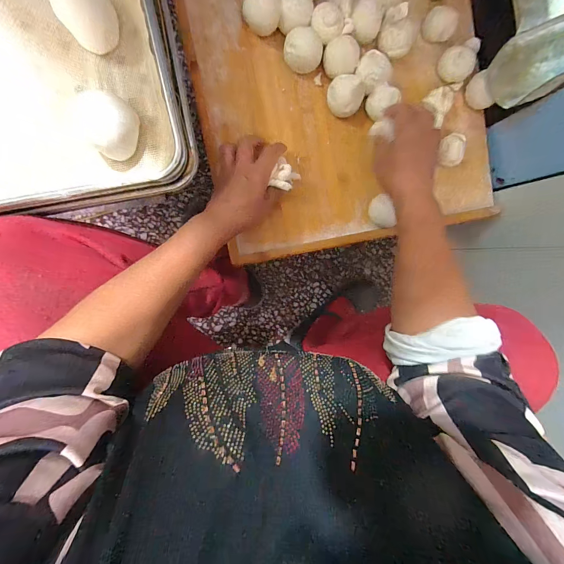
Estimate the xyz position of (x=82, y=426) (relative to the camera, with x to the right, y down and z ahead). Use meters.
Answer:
(-0.121, 0.087, 0.176)

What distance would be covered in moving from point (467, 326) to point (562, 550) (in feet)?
0.58

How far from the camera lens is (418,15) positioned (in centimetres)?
41.3

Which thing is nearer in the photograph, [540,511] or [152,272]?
[540,511]

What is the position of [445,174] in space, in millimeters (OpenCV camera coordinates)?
(256, -168, 456)

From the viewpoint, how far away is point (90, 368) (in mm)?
220

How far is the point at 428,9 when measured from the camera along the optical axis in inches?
16.40

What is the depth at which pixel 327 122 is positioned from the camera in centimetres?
42.8

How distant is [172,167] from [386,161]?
0.820 feet

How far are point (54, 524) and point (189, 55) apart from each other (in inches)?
19.51

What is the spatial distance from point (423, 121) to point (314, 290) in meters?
0.41

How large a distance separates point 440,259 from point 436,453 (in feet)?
0.59

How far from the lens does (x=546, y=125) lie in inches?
15.78

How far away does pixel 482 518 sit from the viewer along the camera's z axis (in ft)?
0.52

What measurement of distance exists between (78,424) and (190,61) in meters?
0.44

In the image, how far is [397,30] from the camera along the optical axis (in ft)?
1.28

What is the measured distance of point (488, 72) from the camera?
15.71 inches

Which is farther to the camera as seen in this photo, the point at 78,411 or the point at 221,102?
the point at 221,102

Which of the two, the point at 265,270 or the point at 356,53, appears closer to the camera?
the point at 356,53

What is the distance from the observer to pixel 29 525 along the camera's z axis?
0.12 m

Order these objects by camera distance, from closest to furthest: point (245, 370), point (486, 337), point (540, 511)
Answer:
point (540, 511)
point (245, 370)
point (486, 337)

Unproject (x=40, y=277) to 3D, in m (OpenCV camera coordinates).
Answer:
(-0.240, -0.004, 0.289)

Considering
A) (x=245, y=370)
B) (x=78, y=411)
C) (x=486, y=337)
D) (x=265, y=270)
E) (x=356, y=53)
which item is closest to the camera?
(x=78, y=411)
